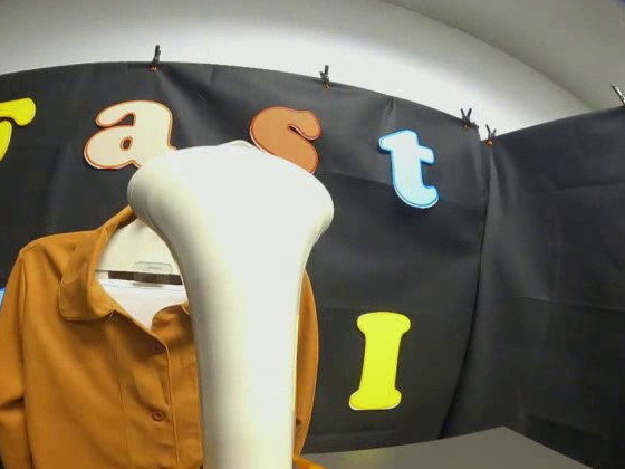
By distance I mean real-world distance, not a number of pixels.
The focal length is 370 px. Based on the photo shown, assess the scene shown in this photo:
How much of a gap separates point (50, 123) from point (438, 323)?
126.1 centimetres

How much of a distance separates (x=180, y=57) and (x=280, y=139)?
1.444 ft

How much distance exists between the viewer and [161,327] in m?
0.387

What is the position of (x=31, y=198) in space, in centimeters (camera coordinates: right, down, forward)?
(-66.4, -14.1, 69.9)

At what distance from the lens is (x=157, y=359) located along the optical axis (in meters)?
0.377

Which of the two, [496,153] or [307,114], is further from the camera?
[496,153]

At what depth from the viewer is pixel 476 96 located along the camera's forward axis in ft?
4.228

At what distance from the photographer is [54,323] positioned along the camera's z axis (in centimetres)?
34.8

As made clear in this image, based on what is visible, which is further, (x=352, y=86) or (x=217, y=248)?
(x=352, y=86)

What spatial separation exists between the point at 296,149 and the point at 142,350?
725mm

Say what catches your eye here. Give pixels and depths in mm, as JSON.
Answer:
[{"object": "cream garment steamer", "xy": [241, 333], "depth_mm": 106}]

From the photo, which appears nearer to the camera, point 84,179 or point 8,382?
point 8,382

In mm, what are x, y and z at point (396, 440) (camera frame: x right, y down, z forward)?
(283, 682, 912)

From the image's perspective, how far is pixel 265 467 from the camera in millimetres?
91

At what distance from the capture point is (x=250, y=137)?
917 millimetres

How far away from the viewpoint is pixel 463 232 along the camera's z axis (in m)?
1.086

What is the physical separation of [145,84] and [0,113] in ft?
1.423

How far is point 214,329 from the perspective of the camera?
0.351ft
